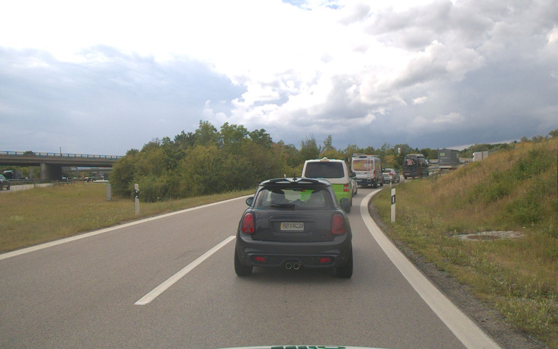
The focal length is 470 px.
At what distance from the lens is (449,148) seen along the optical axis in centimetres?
7286

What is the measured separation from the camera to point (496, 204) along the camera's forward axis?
1650 cm

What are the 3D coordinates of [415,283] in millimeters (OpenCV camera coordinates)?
(1832, 1478, 6527)

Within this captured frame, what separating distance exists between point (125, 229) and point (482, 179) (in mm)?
16216

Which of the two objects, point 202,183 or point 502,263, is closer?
point 502,263

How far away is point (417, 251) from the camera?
9.40 meters

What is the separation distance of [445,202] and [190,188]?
73.8 feet

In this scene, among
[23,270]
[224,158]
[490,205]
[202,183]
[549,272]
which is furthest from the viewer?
[224,158]

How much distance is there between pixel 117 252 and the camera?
28.9 feet

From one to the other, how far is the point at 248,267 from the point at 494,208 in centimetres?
1155

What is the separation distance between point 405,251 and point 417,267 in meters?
1.66

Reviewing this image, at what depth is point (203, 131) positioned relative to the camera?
56.2 meters

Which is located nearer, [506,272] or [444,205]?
[506,272]

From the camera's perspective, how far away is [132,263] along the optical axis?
7.85m

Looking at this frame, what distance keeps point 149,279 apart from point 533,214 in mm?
9912

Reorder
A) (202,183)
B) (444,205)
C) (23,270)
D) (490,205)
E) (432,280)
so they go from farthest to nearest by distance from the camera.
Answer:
(202,183) > (444,205) > (490,205) > (23,270) > (432,280)

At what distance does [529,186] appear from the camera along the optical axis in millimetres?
14622

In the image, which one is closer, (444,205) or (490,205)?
(490,205)

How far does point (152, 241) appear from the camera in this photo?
10.4 metres

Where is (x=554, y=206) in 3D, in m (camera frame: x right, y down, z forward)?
(6.13, 0.75, 10.60)

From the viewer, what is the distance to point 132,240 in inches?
418

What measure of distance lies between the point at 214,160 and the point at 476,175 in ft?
78.5

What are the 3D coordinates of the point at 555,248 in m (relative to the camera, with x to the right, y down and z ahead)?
(5.28, 1.41, 9.11)
